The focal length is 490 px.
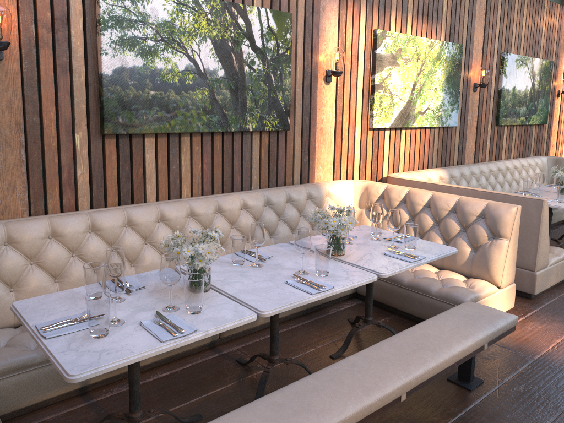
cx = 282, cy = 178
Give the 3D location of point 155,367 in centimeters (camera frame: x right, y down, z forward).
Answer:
(-75, 113, 290)

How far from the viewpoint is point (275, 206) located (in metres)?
4.07

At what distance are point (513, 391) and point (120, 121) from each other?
2918mm

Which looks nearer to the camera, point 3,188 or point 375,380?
point 375,380

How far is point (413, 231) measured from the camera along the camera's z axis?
10.0 ft

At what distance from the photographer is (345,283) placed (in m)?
2.48

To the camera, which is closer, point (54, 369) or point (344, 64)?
point (54, 369)

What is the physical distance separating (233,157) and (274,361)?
180 cm

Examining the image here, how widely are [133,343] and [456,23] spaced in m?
5.46

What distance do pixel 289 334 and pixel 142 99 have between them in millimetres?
1918

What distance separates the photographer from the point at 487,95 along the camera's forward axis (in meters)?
6.59

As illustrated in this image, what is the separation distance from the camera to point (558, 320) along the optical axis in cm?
367

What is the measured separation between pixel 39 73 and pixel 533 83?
689 cm

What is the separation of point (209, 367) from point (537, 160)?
21.1 ft

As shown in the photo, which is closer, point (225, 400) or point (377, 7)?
point (225, 400)

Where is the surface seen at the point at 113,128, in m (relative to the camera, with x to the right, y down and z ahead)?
(-1.13, -0.34, 3.27)

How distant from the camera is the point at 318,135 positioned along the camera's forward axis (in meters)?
4.63

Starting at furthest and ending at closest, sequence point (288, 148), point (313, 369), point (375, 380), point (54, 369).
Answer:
point (288, 148) → point (313, 369) → point (54, 369) → point (375, 380)

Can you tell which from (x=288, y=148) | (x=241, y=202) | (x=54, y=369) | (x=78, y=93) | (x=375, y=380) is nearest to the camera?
(x=375, y=380)

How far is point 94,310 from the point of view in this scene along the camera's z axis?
1.82 meters

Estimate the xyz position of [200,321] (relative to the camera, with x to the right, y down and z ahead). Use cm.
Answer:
(-34, 59, 201)

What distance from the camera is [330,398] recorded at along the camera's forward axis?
1.96 m

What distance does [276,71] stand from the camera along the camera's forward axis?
4108 millimetres
